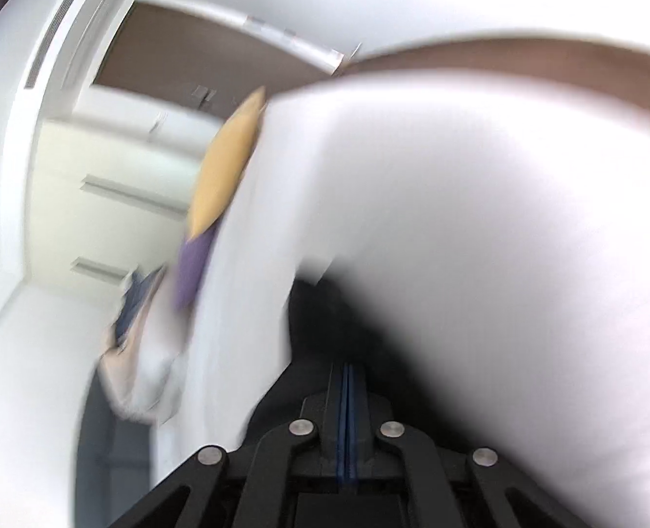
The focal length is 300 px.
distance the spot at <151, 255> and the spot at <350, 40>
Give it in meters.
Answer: 2.393 m
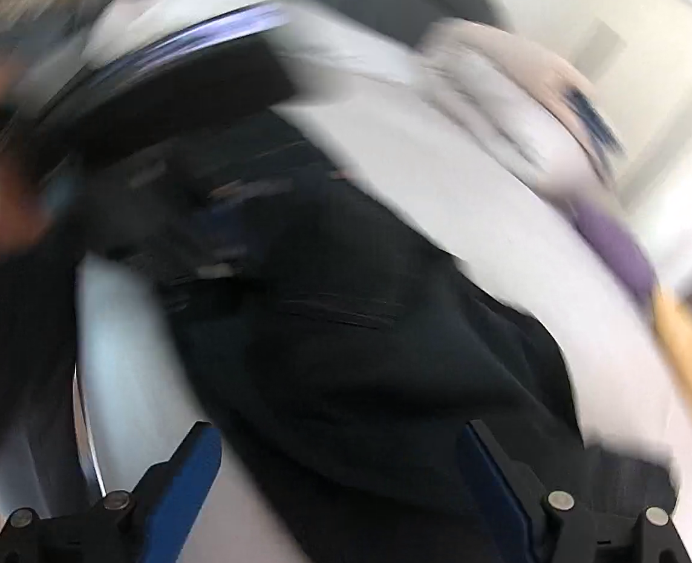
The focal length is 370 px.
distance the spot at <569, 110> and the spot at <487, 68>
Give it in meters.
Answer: 0.276 m
